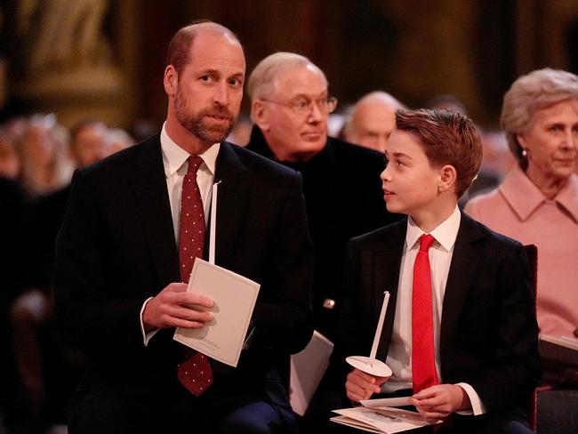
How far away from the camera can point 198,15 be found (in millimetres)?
27969

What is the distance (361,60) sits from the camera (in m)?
28.6

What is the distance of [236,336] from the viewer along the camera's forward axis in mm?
6512

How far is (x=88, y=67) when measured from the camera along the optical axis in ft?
93.5

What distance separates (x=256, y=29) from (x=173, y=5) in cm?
116

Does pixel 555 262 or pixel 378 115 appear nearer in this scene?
pixel 555 262

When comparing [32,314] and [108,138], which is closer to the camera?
[32,314]

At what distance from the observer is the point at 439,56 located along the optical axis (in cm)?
2892

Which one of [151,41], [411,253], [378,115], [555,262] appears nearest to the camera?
[411,253]

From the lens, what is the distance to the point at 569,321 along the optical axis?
8.62 meters

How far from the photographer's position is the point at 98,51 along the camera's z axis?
28.5 metres

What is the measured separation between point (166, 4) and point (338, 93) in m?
2.63

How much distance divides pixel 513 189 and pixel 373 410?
2599mm

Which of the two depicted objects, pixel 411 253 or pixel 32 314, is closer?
pixel 411 253

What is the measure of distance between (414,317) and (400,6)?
21.9 meters

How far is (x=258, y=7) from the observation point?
1102 inches

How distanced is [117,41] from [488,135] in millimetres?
5720

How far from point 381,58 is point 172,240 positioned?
21.8 meters

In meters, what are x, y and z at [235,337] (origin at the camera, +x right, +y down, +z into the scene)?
(-0.17, 0.38, 6.52)

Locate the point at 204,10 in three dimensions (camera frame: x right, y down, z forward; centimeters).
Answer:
(-113, -278, 2797)

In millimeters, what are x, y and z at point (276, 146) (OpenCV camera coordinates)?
(-62, -337, 9937)

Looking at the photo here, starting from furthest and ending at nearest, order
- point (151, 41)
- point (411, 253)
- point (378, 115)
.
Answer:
point (151, 41)
point (378, 115)
point (411, 253)

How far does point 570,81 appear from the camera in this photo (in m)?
8.95
